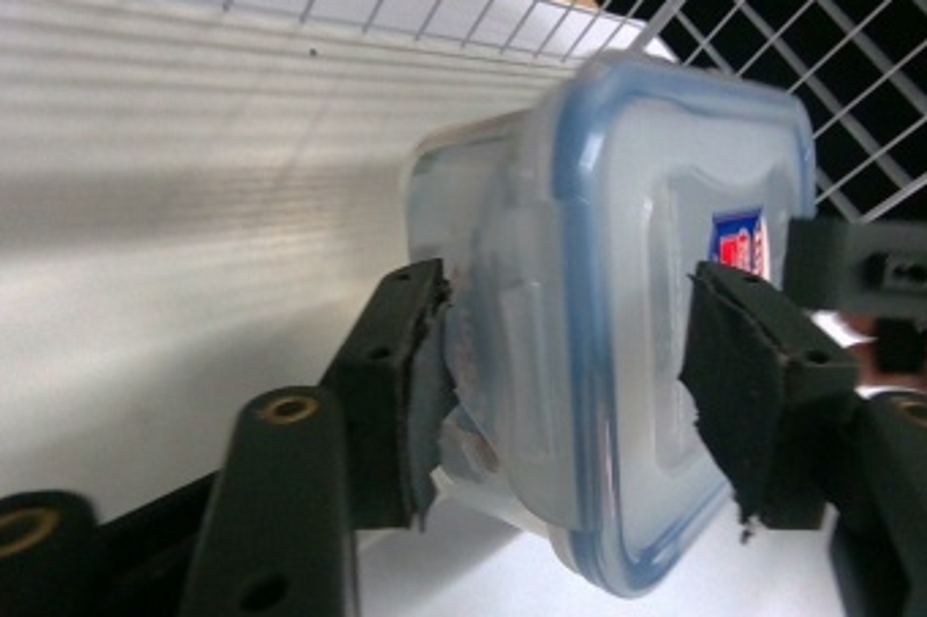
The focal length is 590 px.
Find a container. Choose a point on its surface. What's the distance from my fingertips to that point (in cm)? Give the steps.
Where the fingertips would meet: at (564, 330), depth ≈ 11.4 cm
Container: at (623, 183), depth ≈ 8.4 cm
Forward = object depth − fingertip depth = 8.4 − 11.4 = -3.0 cm
Right of the fingertips ≈ 0.6 cm
Down from the fingertips ≈ -2.3 cm
Total distance = √(forward² + right² + down²) = √((-3.0)² + 0.6² + (-2.3)²) = 3.8 cm
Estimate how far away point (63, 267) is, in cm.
11.1
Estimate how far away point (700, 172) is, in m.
0.104
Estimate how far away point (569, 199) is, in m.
0.078
